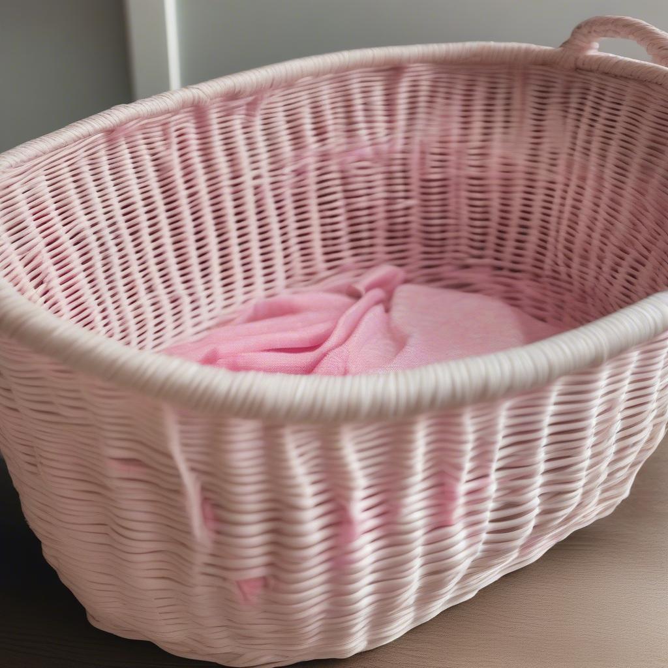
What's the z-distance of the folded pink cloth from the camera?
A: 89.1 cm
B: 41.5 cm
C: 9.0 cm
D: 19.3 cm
A
